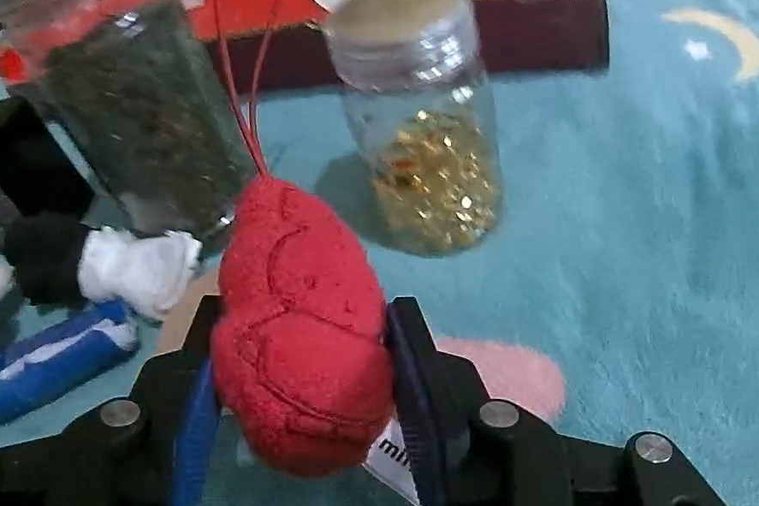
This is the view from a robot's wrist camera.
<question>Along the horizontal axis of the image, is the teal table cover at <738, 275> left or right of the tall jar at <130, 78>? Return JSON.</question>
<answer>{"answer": "right"}</answer>
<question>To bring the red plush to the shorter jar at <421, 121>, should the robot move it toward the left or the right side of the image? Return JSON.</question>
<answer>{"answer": "right"}</answer>
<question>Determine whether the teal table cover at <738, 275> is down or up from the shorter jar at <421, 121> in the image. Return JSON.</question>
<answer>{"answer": "down"}</answer>
